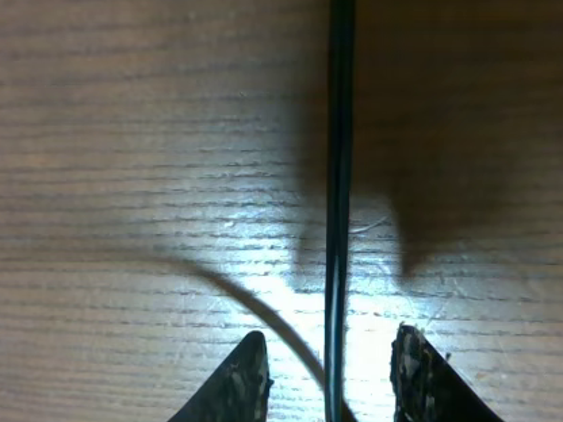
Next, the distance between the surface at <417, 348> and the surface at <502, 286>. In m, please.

approx 0.035 meters

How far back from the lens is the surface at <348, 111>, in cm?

9.7 centimeters from the camera.

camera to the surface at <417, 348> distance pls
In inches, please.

Somewhere near 3.2 inches.

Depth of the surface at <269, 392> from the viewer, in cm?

Its depth is about 12.8 centimeters.

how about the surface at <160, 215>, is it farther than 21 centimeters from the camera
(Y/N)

N

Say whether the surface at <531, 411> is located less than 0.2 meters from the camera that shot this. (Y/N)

Y

